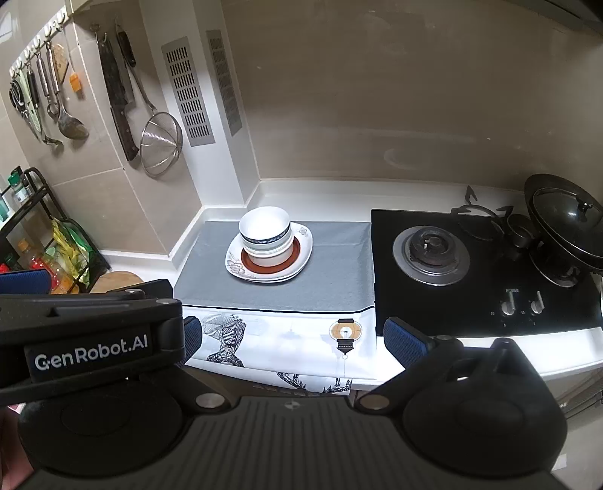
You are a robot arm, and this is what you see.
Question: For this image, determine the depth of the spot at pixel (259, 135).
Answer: Approximately 80 cm.

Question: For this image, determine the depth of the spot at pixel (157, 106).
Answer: Approximately 58 cm.

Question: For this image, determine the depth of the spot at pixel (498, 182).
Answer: Approximately 73 cm.

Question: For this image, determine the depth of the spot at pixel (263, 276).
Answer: Approximately 66 cm.

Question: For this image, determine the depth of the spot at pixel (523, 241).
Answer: Approximately 60 cm.

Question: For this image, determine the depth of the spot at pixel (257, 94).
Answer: Approximately 71 cm.

